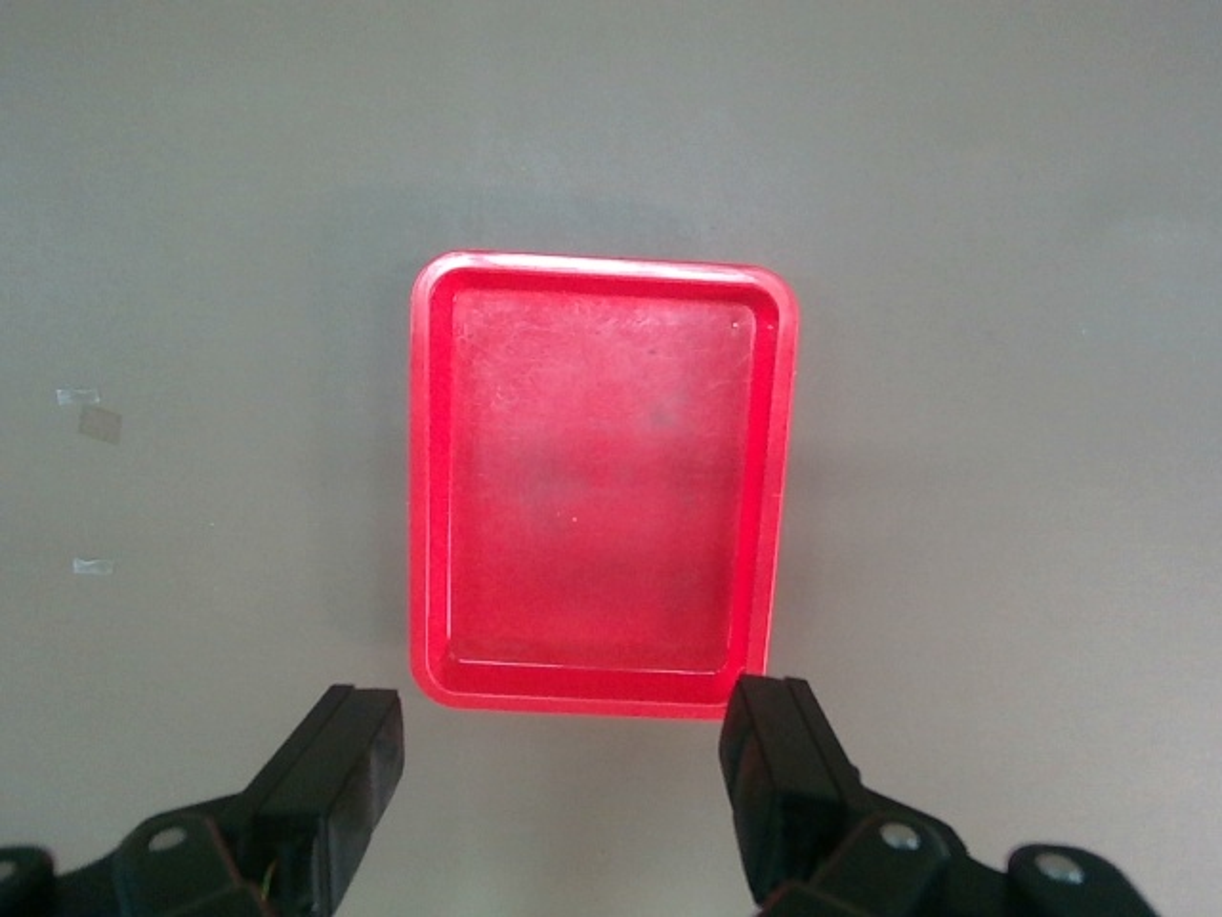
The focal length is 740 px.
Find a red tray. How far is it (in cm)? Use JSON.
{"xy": [600, 402], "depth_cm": 54.1}
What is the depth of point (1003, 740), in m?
0.588
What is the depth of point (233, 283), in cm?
52.7
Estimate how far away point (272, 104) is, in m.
0.506
